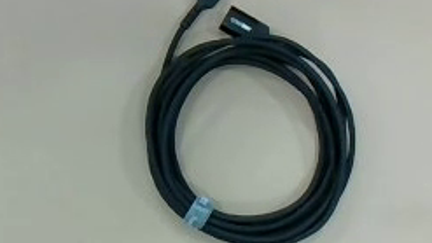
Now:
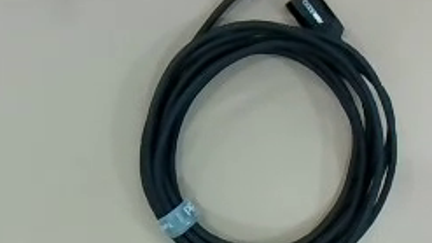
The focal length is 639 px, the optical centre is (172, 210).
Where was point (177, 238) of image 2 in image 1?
[203, 227]
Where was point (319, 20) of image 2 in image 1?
[247, 28]
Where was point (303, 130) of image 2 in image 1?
[270, 114]
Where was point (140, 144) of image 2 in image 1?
[149, 166]
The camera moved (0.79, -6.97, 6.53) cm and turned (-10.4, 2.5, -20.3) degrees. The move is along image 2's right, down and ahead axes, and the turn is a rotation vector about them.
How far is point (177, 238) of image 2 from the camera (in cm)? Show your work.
In image 1: (203, 227)
Lens distortion: small
Corrected for the turn = (203, 227) rotated by (10.4, -2.5, 20.3) degrees = (188, 118)
Shift in y = 118 - 238 = -120 px
Pixels from centre = 118 - 210 = -92 px
Depth = (focal length * move down - pixels from centre * move ahead) / shift = (639 * (-6.97) - (-92) * 6.53) / (-120) = (-4453.83 - (-600.76)) / (-120) = -3853.07 / (-120) = 32.1 cm
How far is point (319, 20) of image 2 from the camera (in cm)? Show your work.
In image 1: (247, 28)
Lens distortion: too large to triangulate
Depth ~ 32.0 cm
